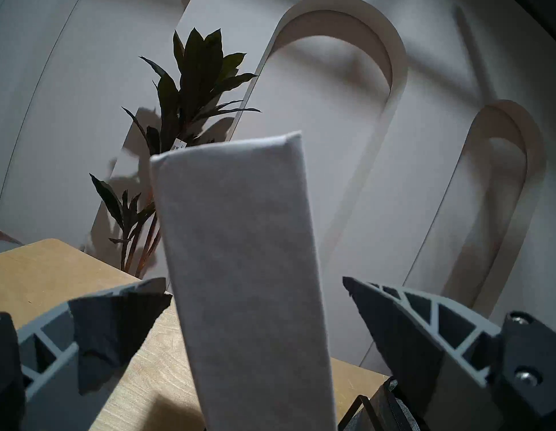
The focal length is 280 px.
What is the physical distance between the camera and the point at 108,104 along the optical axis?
1497mm

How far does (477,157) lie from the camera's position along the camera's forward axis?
5.955 feet

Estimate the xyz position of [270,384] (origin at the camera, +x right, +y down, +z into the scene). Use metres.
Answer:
(-0.002, 0.047, 0.076)

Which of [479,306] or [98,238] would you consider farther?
[479,306]

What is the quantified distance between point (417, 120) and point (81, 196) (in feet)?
6.73

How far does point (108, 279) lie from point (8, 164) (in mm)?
1805

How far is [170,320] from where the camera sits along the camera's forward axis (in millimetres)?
439

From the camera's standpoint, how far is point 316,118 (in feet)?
5.46

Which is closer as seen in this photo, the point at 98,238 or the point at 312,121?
the point at 98,238

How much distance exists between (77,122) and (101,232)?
2.284 feet

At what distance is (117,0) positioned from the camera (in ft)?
4.62

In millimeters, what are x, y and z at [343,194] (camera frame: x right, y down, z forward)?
(409, -128, 1738)

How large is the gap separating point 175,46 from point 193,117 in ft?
1.05

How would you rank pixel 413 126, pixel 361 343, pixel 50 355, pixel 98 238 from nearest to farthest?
1. pixel 50 355
2. pixel 98 238
3. pixel 413 126
4. pixel 361 343

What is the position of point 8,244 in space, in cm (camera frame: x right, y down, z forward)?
(-159.6, 18.8, 136.3)

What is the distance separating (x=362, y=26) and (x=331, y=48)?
26.3 centimetres

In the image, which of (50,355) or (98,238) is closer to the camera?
(50,355)

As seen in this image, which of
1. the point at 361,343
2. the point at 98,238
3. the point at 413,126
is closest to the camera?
the point at 98,238

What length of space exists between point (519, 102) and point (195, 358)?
2.38 m

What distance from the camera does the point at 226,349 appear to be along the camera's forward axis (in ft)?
0.24

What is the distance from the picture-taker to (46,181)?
4.968 ft

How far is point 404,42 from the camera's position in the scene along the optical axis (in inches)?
57.84

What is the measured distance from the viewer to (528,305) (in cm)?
179.7
